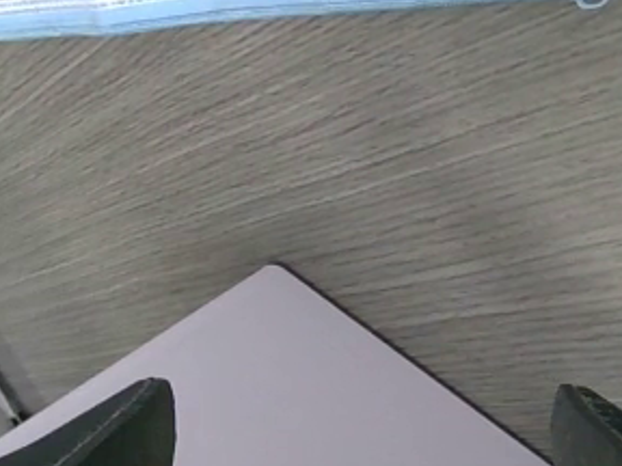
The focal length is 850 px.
Looking at point [482, 421] and point [91, 324], the one further back is point [91, 324].
Between point [158, 309] and point [37, 298], the one that lies farther from the camera is point [37, 298].
Measured in 3D, the distance from point [273, 305] to point [482, 421] is 7.6 centimeters.
The camera sees point [273, 305] at a depth of 27.2 centimeters.
Point [171, 18] and point [163, 229] differ in depth, and the closer of them is point [171, 18].
